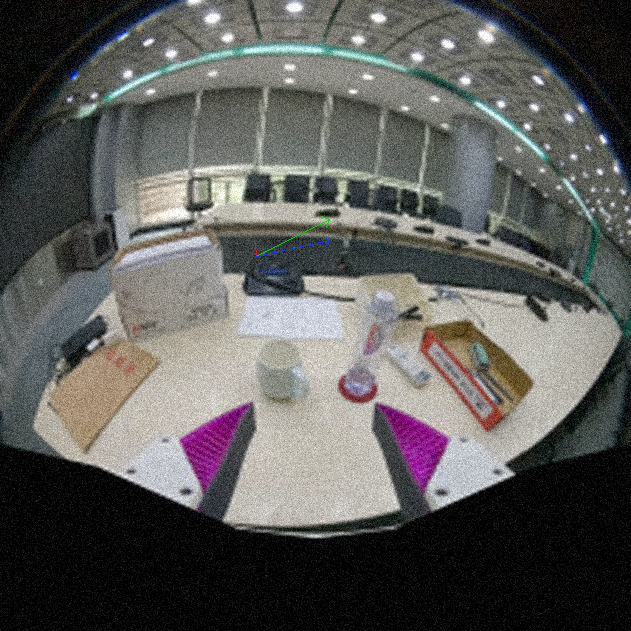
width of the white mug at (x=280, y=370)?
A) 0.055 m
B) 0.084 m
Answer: B
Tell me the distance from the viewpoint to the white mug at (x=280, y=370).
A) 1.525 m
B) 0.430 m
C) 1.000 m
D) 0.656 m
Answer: B
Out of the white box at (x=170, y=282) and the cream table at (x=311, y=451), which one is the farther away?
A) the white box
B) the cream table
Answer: A
